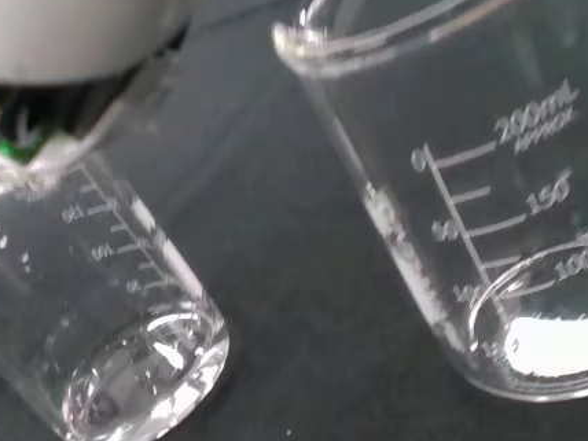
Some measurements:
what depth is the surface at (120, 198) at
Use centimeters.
25.7
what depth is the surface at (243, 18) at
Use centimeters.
58.4
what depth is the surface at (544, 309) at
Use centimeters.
20.1
